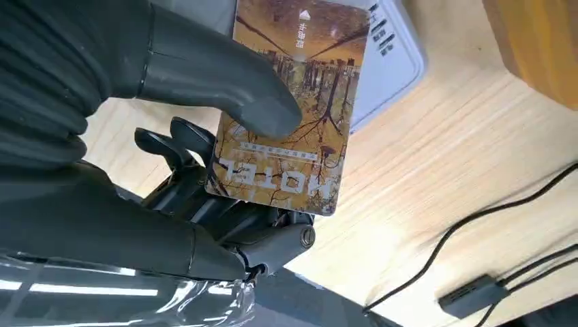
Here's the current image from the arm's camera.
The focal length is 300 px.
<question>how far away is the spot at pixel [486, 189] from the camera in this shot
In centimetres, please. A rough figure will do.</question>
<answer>Somewhere near 27cm.</answer>
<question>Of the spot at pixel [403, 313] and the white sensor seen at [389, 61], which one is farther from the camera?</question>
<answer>The spot at pixel [403, 313] is the more distant one.</answer>
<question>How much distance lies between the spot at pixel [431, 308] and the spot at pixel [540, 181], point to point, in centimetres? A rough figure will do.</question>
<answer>About 22cm, straight-line.</answer>
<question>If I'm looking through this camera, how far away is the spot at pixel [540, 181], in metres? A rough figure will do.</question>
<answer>Approximately 0.27m.</answer>
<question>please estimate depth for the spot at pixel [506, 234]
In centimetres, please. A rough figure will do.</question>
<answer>Close to 31cm.</answer>
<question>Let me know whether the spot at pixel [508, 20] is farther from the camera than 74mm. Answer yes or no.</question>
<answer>yes</answer>
